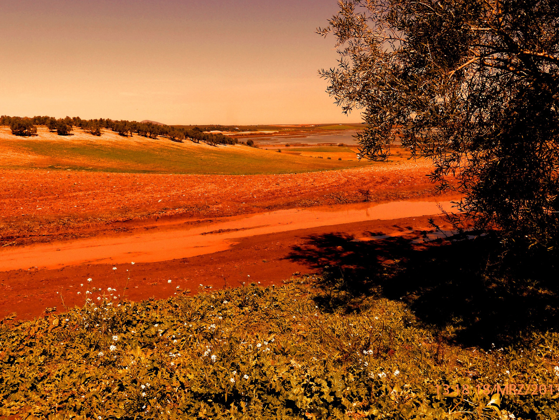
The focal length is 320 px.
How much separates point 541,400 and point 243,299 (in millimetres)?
7525

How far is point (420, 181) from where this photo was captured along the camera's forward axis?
30538 mm

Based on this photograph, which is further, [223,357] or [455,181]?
[455,181]

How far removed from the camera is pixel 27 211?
65.9 feet

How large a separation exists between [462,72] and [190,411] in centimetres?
946

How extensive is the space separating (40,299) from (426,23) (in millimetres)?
14273

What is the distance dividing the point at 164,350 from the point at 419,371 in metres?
5.57

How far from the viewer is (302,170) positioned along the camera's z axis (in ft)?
156

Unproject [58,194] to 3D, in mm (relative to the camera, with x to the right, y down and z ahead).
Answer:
(-16107, -1175, 23999)

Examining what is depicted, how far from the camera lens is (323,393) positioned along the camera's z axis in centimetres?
561

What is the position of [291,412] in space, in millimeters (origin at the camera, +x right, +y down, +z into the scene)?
(193, 3206, 5220)

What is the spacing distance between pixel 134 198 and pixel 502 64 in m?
23.0

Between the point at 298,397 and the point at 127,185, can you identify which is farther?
the point at 127,185

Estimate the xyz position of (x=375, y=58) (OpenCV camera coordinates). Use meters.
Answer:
(2.81, -4.40, 9.18)

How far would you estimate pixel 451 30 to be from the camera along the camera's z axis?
7.61 metres

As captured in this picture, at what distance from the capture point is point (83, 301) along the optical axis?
422 inches

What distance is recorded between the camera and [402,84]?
7941 millimetres

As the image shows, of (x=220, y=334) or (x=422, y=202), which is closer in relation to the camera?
(x=220, y=334)

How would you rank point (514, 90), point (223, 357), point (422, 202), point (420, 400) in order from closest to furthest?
point (420, 400) < point (223, 357) < point (514, 90) < point (422, 202)

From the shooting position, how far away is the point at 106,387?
6.24 meters

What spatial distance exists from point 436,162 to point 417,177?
25.7 metres

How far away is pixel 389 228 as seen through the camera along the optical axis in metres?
19.1

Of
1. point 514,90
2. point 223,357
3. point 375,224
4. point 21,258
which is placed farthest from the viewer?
point 375,224
